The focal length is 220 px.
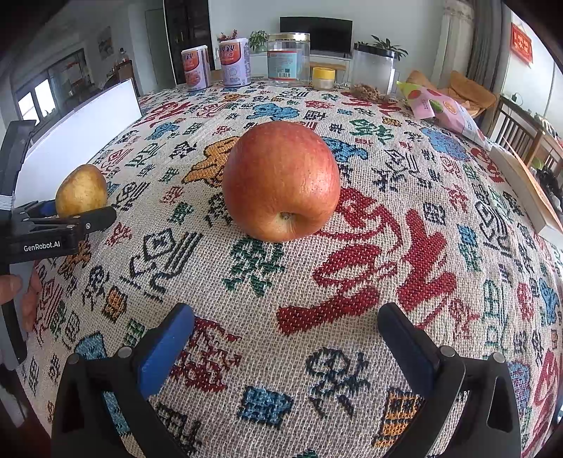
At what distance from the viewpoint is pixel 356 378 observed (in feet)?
0.287

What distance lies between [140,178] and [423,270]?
0.266 metres

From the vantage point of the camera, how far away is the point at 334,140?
0.695ft

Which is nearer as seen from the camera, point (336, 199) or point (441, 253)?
point (336, 199)

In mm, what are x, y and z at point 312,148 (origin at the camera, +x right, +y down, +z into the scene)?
(13, -44, 95)

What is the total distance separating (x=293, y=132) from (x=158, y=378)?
0.123 m

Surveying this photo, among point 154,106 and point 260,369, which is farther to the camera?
point 154,106

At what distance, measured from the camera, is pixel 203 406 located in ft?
0.258

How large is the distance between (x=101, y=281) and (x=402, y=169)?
0.926 feet

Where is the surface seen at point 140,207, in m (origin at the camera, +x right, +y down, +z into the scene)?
(-0.128, -0.031, 0.160)

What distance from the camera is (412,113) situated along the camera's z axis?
0.989ft

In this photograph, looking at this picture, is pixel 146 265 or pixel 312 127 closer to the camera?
pixel 146 265

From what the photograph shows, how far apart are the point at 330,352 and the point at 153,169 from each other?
0.230 metres

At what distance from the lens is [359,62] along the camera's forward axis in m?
0.281

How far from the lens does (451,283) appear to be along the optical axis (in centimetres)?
11.3

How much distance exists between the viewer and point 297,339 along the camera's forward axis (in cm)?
10.1

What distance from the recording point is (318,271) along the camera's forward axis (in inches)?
4.88
